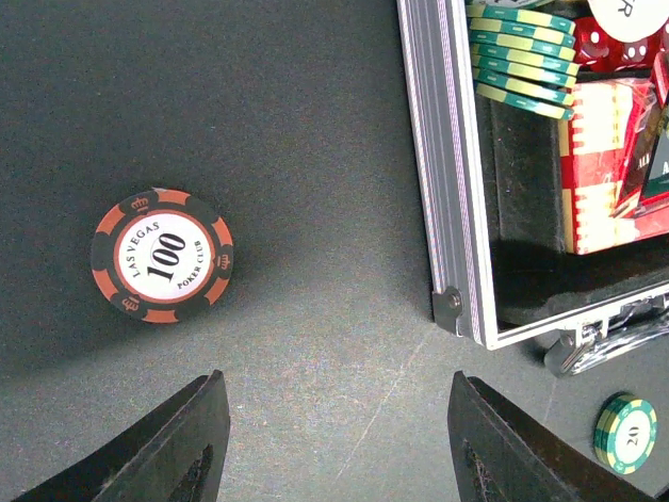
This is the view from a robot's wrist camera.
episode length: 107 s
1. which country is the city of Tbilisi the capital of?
Tbilisi is the capital of Georgia.
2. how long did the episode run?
107 seconds
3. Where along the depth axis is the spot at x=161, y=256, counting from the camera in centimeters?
12 cm
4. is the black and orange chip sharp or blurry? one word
sharp
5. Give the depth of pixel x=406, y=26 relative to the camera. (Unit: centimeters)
15 cm
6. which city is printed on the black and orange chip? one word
Vegas
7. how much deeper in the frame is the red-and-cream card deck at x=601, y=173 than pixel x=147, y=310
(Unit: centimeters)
4 cm
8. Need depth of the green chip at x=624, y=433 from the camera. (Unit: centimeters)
21 cm
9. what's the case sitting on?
a plain dark grey surface
